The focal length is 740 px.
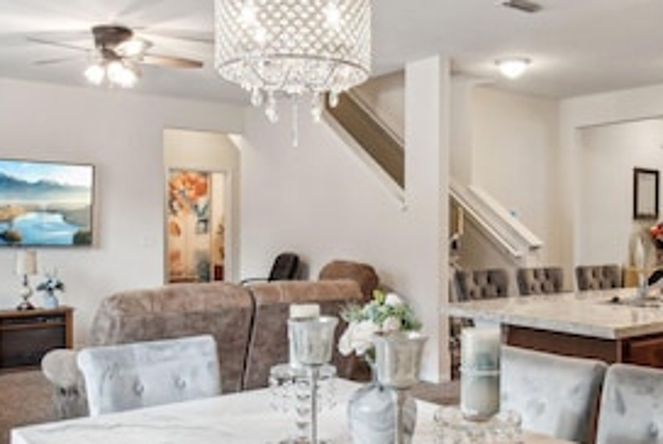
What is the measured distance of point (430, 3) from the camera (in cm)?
471

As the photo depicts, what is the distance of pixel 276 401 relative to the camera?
2095 millimetres

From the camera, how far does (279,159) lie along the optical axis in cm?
827

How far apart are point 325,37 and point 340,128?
494cm

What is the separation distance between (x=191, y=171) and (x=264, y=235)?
2520mm

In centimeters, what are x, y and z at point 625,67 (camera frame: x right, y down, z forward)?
(261, -137, 647)

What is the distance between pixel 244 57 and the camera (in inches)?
101

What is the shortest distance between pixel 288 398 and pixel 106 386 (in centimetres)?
74

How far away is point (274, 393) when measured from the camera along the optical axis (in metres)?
2.04

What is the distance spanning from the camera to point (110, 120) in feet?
26.4

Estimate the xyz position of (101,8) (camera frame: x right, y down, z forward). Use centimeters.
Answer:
(-150, -140, 504)

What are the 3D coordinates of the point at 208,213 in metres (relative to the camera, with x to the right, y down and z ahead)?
(-1.83, -0.12, 11.35)

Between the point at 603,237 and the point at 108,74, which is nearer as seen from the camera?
the point at 108,74

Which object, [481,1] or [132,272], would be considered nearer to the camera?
[481,1]

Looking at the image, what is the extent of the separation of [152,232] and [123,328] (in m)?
4.24

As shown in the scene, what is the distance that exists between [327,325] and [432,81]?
4742mm

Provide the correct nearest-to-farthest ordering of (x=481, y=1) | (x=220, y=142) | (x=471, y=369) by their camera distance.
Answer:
(x=471, y=369) < (x=481, y=1) < (x=220, y=142)

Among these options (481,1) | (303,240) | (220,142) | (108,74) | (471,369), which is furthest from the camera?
(220,142)

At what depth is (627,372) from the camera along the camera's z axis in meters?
1.97

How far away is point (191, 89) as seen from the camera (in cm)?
789

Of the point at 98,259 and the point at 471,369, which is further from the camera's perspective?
the point at 98,259

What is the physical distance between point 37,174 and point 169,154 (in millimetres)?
3085

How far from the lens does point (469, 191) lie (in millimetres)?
6803
